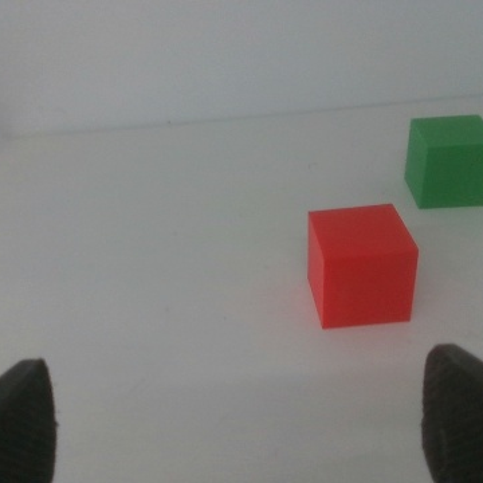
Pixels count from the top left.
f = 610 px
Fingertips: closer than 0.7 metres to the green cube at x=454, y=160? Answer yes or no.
yes
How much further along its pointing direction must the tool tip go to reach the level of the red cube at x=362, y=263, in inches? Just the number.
7.4
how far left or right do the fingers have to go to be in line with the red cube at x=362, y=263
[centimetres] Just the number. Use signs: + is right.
6.8
